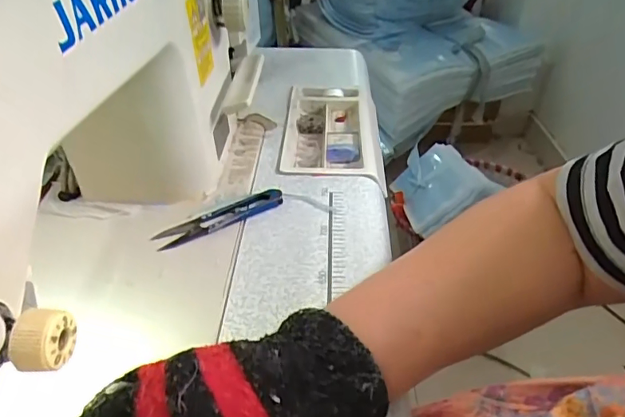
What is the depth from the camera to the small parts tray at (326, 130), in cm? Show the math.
Edge pixels: (321, 87), (321, 174)
Real span parallel to the image plane ≈ 8.9 cm
Apparent span = 174 - 87 = 87 px
Focal length ≈ 490 px
Distance = focal length · real span / apparent span = 490 · 8.9 / 87 = 50.1 cm
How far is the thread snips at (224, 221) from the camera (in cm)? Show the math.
Edge pixels: (151, 240), (279, 189)
Real span parallel to the image plane ≈ 11.0 cm
Apparent span = √((279 - 151)² + (240 - 189)²) = 138 px
Distance = focal length · real span / apparent span = 490 · 11.0 / 138 = 39.1 cm
